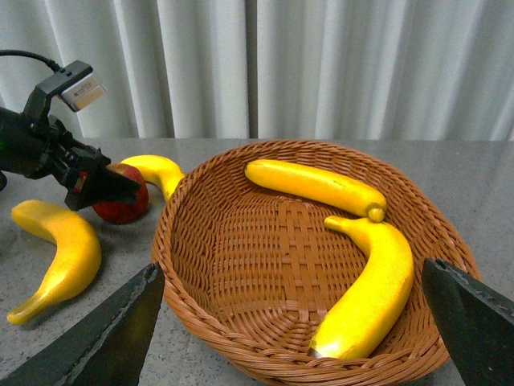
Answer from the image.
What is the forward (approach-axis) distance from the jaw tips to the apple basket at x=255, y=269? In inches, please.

6.1 in.

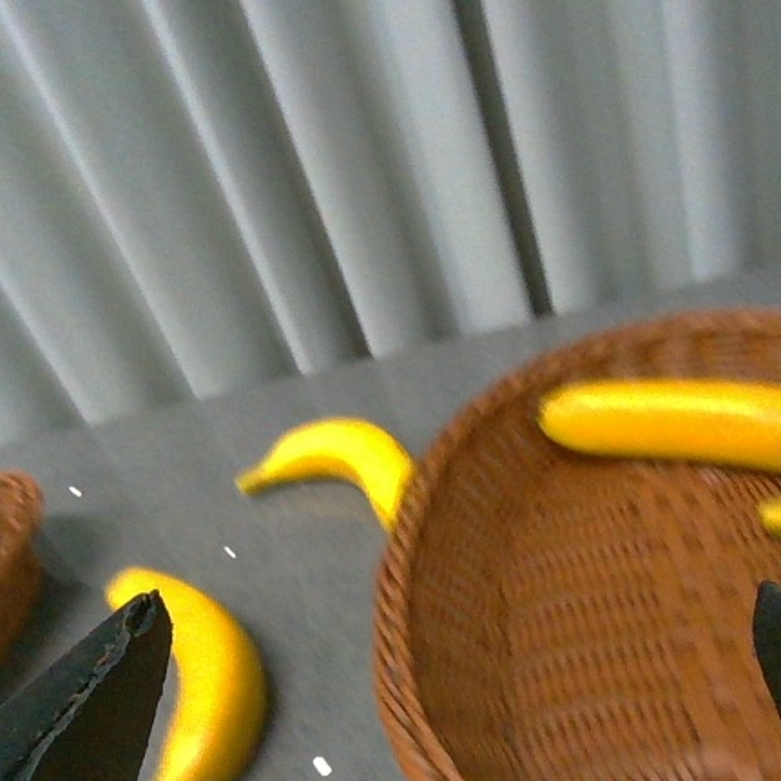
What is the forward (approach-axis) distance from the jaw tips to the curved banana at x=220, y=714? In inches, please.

5.3 in.

